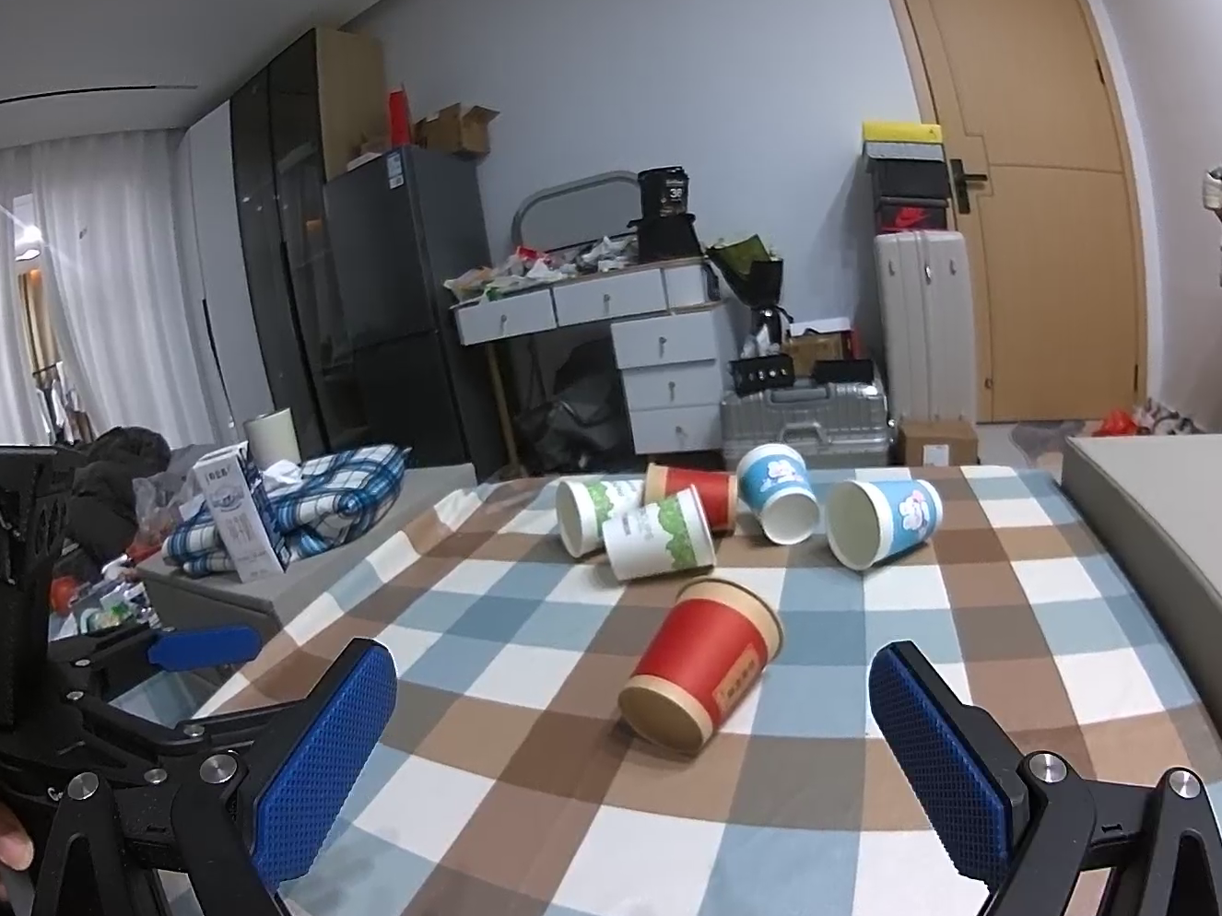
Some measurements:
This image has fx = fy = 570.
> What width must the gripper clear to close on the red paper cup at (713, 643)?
Around 56 mm across.
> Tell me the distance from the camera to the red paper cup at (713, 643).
That's 283 mm.
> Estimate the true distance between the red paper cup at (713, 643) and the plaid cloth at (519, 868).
Straight line: 151 mm.
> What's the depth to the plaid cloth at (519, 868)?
The depth is 216 mm.
